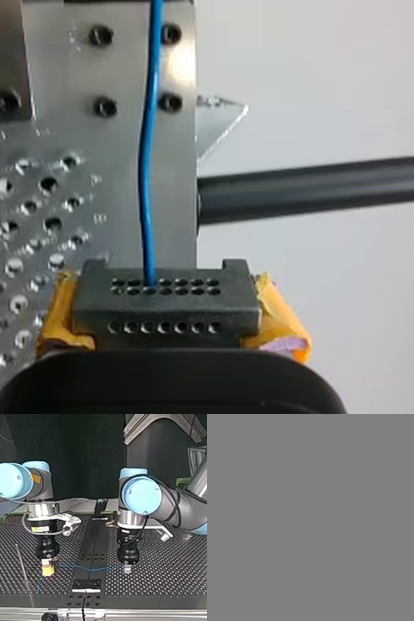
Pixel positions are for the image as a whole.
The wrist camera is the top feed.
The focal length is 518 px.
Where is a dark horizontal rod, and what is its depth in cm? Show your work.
Pixel: (359, 183)
Endpoints: (357, 162), (362, 206)
Span in the image = sqrt((362 - 357)^2 + (206 - 162)^2) = 44 px
Physical span: about 2.8 cm
Distance from the camera = focal length * physical span / span in the image = 518 * 2.8 / 44 = 33.0 cm
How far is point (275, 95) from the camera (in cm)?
30.3
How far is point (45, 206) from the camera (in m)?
0.24
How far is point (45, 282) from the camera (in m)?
0.26
